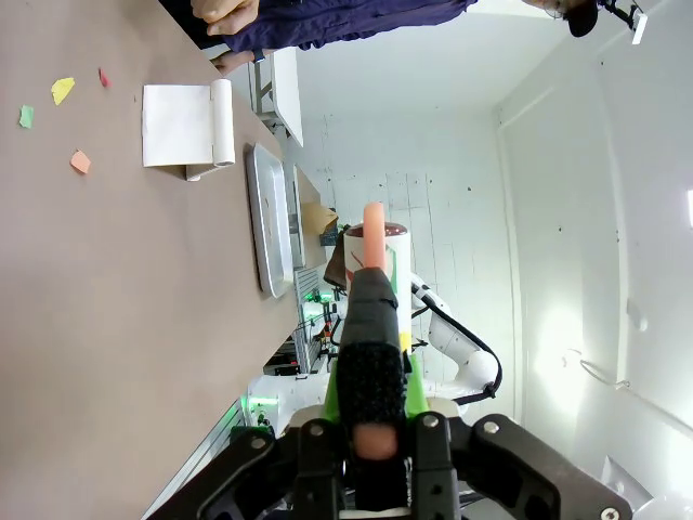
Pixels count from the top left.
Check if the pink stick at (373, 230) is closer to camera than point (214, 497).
no
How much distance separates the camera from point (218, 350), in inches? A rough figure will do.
22 inches
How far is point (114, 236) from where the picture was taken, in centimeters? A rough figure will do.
33 centimeters
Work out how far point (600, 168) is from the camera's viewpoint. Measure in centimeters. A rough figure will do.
213 centimeters
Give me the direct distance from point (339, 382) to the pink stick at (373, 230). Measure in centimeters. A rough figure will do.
9 centimeters
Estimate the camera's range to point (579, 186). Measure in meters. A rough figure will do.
2.42 meters
